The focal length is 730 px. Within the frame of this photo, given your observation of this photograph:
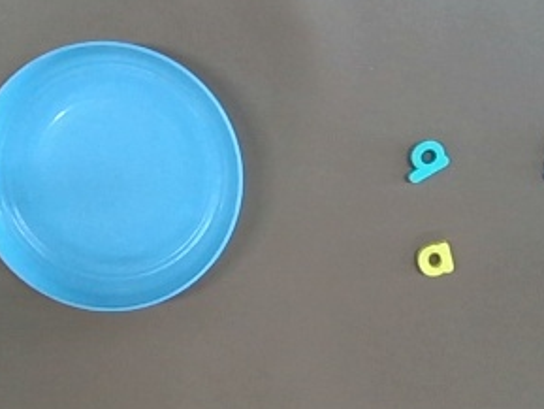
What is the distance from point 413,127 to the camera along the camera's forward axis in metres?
0.546

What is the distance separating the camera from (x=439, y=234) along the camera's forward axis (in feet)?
1.851

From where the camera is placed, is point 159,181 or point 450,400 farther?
point 450,400

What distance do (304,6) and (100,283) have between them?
10.08 inches

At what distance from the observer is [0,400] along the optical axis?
581 mm

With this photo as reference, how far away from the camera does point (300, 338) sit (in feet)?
1.897

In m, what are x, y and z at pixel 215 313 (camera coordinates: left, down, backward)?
(0.045, 0.084, -0.571)

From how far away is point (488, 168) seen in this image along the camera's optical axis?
0.555 meters

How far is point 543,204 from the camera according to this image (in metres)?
0.562

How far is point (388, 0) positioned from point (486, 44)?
78mm

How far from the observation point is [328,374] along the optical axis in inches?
23.06

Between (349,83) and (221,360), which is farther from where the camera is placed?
(221,360)

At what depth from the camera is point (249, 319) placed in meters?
0.573

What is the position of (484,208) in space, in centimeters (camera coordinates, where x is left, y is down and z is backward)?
(-15.9, 0.2, -56.1)

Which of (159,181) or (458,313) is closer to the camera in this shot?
(159,181)

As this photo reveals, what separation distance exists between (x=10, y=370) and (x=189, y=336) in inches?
5.77

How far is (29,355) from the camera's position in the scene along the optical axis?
0.573 meters

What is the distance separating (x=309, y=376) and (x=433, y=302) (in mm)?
113

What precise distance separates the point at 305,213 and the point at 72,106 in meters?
0.192

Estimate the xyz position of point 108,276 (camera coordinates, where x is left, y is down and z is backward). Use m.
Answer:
(0.126, 0.054, -0.554)

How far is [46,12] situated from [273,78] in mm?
173
